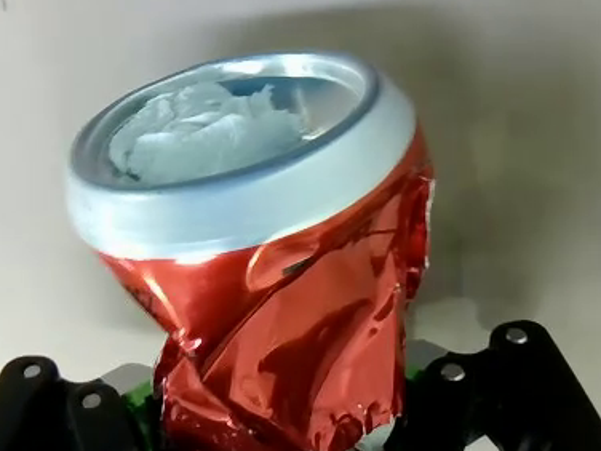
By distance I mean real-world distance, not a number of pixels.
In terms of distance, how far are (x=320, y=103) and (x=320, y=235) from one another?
30mm

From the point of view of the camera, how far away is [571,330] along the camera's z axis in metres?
0.13

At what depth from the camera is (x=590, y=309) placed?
125mm

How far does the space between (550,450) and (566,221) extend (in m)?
0.05

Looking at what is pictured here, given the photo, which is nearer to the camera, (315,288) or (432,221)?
(315,288)

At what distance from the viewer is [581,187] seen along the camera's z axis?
118mm

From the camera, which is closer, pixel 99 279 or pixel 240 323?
pixel 240 323

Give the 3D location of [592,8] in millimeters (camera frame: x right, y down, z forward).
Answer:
(60, -42, 102)

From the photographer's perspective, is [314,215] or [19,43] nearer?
[314,215]

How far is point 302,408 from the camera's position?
0.10 metres

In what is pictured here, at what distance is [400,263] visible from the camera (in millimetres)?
99

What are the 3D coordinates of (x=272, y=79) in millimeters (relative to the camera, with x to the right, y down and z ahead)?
(-5, -29, 113)

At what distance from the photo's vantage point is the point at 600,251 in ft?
0.40

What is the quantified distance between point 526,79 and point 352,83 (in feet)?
0.13

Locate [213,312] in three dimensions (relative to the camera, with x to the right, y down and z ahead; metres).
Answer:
(-0.014, 0.014, 0.091)

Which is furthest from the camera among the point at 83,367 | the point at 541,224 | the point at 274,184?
the point at 83,367

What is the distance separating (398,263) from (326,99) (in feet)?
0.11

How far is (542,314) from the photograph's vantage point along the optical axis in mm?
131

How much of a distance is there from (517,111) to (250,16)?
0.06 m

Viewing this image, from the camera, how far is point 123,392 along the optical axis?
115mm

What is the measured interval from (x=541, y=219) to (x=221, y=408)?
7.9cm

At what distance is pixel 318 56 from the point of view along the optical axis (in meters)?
0.11

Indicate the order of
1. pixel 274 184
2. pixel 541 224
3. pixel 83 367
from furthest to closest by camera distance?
pixel 83 367 > pixel 541 224 > pixel 274 184
